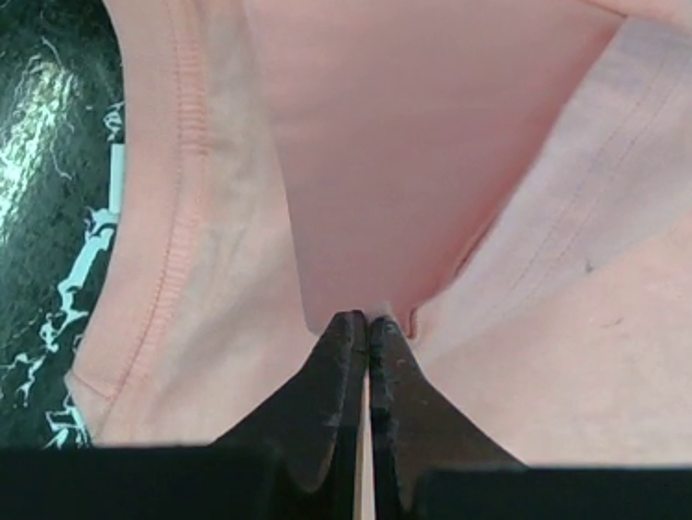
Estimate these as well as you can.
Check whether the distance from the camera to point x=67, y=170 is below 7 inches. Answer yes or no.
no
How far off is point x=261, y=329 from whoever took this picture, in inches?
11 inches
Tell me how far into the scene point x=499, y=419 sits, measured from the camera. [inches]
12 inches
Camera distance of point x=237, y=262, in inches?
11 inches
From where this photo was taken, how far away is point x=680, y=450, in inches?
13 inches
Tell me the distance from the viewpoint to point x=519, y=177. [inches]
11 inches
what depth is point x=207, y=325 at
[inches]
11 inches
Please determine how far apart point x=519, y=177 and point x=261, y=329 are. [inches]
4 inches
